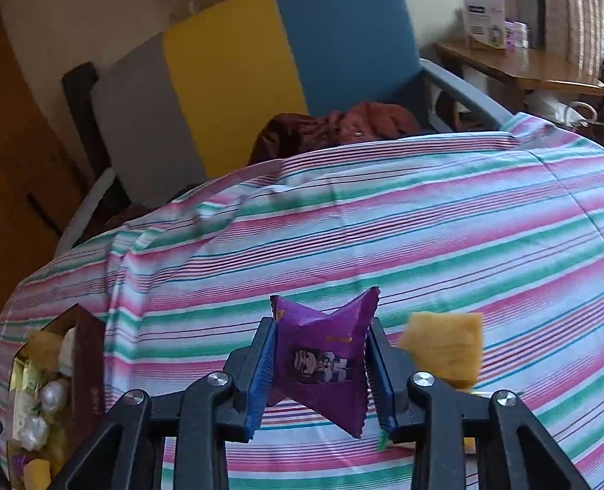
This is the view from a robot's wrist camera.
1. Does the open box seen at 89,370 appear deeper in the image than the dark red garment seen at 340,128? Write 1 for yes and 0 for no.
0
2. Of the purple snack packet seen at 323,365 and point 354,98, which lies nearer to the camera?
The purple snack packet seen at 323,365 is the nearer one.
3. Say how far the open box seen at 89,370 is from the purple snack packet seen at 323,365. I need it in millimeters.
Around 328 millimeters, point to point.
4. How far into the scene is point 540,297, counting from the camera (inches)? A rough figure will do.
Close to 8 inches.
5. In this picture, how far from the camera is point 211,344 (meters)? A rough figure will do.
Around 0.28 meters.
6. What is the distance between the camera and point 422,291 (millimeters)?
Maybe 255 millimeters.
